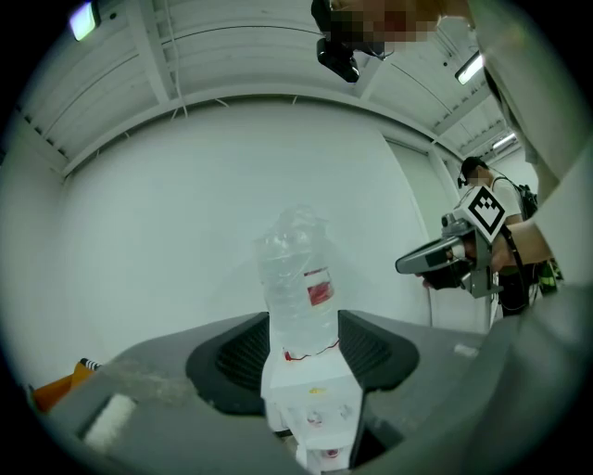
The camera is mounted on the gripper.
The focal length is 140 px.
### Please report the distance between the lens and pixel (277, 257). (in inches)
15.8 inches

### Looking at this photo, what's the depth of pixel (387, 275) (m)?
0.831 metres

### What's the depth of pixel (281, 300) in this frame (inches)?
15.2 inches

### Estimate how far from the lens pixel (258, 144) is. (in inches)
34.4 inches

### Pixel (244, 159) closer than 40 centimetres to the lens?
no

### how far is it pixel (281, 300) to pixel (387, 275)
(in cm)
78.7 centimetres

